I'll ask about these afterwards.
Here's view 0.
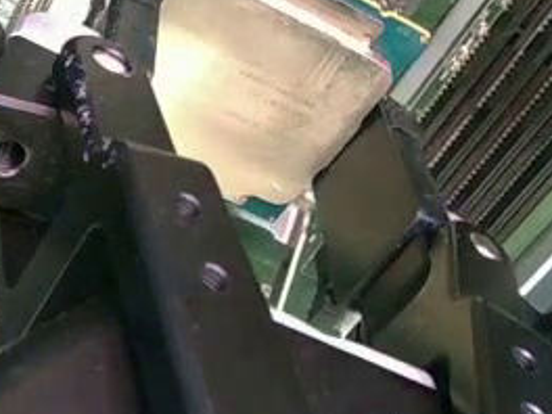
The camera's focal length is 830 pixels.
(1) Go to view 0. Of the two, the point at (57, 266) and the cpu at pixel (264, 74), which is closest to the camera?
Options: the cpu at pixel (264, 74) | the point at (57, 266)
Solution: the point at (57, 266)
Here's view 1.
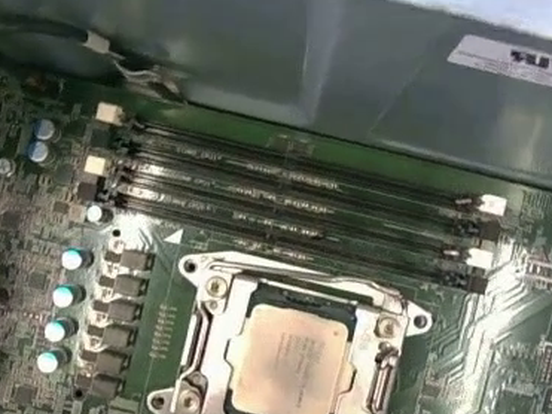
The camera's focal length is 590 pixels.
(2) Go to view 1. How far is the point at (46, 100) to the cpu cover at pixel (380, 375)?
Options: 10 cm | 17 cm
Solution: 17 cm
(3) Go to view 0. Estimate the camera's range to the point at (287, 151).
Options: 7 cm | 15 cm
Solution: 15 cm
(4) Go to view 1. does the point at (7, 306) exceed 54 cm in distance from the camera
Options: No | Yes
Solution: No
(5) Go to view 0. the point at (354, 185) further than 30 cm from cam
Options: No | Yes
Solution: No
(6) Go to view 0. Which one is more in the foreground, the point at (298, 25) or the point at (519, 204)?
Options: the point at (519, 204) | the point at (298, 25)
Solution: the point at (298, 25)
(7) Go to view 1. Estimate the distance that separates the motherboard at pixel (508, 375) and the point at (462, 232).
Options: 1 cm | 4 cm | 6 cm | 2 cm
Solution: 6 cm
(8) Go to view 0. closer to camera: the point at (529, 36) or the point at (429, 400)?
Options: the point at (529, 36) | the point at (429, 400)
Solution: the point at (429, 400)
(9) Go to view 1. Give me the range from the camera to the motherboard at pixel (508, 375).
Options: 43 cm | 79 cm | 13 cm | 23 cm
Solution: 23 cm
